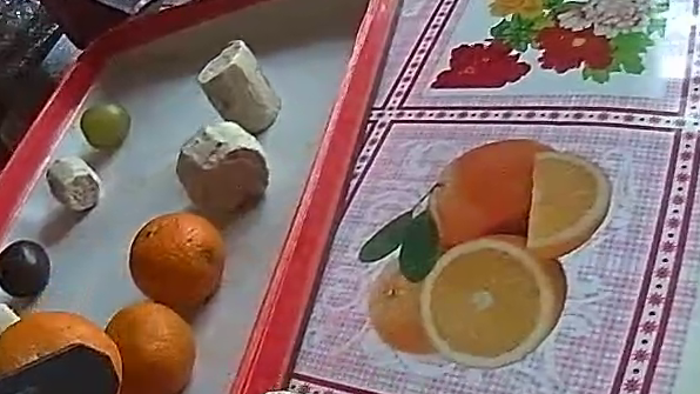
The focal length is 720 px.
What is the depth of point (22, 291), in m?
0.327
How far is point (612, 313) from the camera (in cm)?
18.9
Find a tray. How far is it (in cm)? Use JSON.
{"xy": [317, 21], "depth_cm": 35.4}
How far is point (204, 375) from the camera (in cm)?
24.8
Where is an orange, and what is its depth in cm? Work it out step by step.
Pixel: (180, 249)
Opposite edges: (133, 241), (222, 276)
Size in the image = √((222 − 133)² + (276 − 241)²) = 96 px
True size ≈ 3.5 cm
Distance from the camera = focal length × true size / size in the image = 720 × 3.5 / 96 = 26.2 cm
